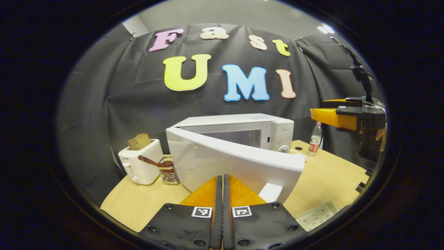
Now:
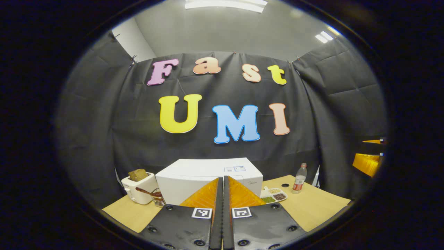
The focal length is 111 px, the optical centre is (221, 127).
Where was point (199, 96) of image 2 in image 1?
[209, 56]
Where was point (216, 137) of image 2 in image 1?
[227, 94]
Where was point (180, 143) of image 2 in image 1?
[187, 103]
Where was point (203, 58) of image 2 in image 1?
[209, 27]
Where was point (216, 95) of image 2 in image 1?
[225, 56]
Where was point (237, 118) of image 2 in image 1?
[247, 77]
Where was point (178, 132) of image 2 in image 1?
[185, 89]
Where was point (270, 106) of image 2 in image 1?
[277, 71]
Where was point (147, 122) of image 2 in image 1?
[149, 83]
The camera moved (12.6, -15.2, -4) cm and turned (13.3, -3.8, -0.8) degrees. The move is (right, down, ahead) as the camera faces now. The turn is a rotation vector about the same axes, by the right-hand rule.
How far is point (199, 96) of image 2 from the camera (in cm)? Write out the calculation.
Match in image 1: (209, 56)
Lens distortion: too large to triangulate
Depth by eye ≈ 81.7 cm
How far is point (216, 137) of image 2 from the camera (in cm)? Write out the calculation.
Match in image 1: (227, 94)
Lens distortion: too large to triangulate
Depth by eye ≈ 79.3 cm
